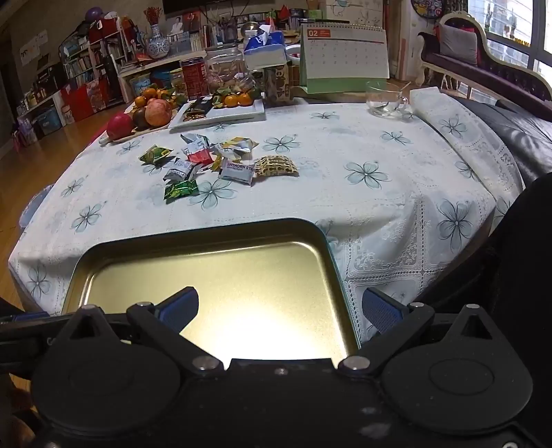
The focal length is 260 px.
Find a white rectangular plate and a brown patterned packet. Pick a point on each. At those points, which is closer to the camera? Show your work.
White rectangular plate: pixel (255, 111), depth ≈ 58.8 cm
Brown patterned packet: pixel (269, 165), depth ≈ 39.4 cm
Compare the depths: 39.4 < 58.8
Closer: brown patterned packet
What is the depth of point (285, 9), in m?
2.065
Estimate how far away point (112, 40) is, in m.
1.819
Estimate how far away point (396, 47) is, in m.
1.943
